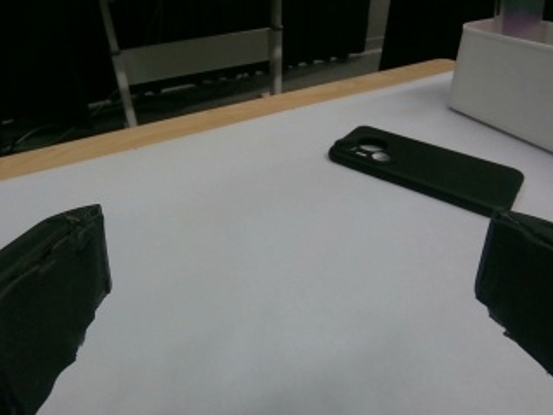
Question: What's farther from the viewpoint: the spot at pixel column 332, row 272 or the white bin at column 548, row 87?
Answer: The white bin at column 548, row 87

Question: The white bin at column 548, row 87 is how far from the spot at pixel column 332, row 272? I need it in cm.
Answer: ~29.3 centimeters

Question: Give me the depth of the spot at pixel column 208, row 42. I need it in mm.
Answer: ~1697 millimeters

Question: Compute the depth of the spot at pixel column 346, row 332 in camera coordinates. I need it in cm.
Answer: ~22.4 centimeters

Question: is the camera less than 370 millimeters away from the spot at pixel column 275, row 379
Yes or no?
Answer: Yes

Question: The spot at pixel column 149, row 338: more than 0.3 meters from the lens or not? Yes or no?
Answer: No

